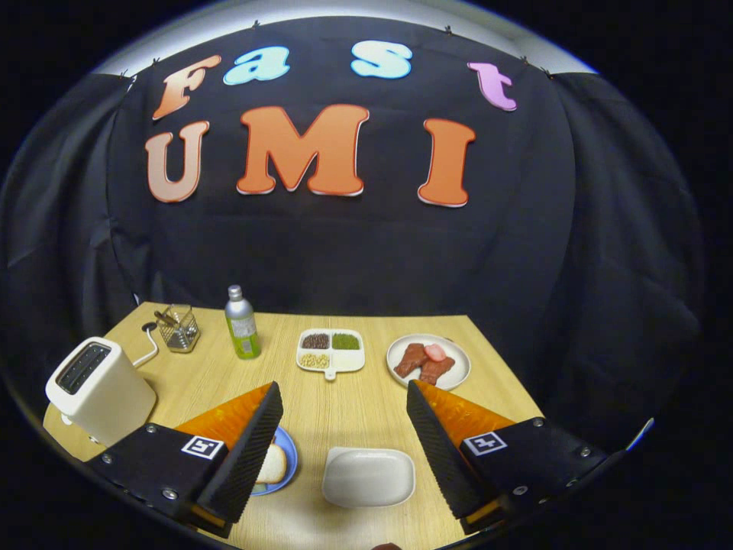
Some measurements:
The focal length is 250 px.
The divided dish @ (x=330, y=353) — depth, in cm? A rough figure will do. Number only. 55
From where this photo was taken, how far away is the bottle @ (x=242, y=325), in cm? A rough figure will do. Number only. 46
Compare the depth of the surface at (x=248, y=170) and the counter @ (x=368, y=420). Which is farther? surface at (x=248, y=170)
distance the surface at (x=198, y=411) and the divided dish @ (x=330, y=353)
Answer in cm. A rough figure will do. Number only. 33
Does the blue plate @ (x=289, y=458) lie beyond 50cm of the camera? No.
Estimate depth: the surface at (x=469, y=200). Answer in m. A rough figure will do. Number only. 0.67
